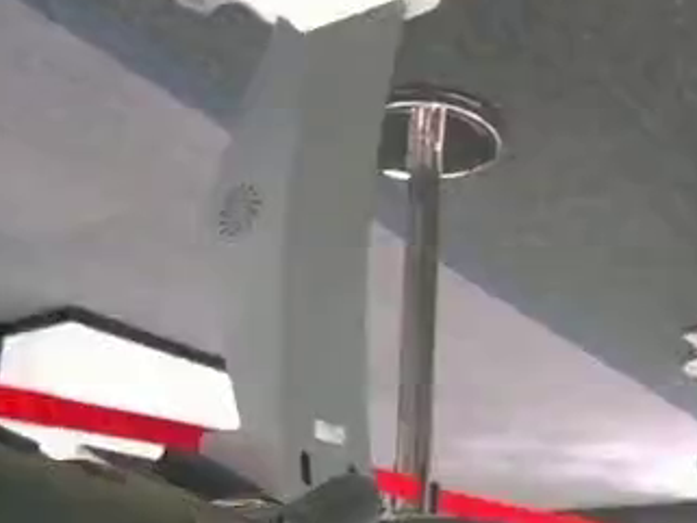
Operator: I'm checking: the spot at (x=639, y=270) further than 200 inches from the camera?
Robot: no
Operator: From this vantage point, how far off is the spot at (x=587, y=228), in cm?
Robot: 270.3 centimeters
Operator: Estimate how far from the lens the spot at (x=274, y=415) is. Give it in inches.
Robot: 52.6 inches
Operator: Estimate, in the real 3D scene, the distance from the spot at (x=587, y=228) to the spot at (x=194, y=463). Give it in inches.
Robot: 64.9 inches
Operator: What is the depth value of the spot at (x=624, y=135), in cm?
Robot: 224.9 centimeters
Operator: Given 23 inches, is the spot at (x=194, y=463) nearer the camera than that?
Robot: no
